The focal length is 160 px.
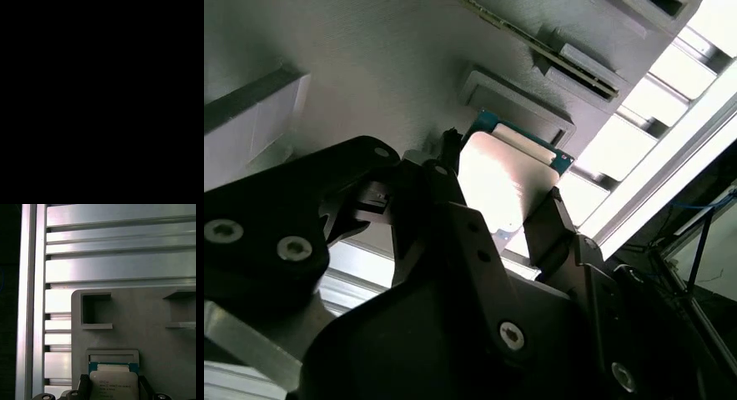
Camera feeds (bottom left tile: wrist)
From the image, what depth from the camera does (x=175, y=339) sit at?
0.609 feet

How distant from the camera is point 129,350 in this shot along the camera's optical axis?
0.177 meters

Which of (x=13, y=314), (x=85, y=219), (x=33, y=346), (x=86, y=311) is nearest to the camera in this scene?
(x=86, y=311)

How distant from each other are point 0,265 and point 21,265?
1.016 metres

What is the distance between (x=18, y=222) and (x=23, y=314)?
1211 millimetres

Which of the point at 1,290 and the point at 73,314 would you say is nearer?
the point at 73,314

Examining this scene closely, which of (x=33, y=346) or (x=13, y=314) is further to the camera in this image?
(x=13, y=314)

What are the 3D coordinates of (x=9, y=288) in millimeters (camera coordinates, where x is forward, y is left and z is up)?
(1084, 617, 93)

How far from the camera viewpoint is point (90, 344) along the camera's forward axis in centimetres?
18.9

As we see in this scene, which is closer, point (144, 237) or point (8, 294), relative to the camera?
point (144, 237)

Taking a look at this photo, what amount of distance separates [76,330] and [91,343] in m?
0.024

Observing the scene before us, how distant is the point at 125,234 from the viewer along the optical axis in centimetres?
21.4

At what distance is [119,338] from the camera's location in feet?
0.618

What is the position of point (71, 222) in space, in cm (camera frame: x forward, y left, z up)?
(21.9, 3.7, 10.9)

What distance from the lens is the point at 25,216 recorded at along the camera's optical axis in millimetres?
222

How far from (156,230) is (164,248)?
25mm

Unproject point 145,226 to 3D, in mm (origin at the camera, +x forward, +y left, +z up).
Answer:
(213, -61, 98)

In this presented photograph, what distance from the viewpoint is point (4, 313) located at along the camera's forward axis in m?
1.062

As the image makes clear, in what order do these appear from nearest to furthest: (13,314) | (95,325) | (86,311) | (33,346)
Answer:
(95,325), (86,311), (33,346), (13,314)

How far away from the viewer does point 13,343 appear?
1.030 meters

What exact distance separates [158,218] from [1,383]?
1.222m

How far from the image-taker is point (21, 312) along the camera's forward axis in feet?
0.666

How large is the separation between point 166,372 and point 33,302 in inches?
7.08
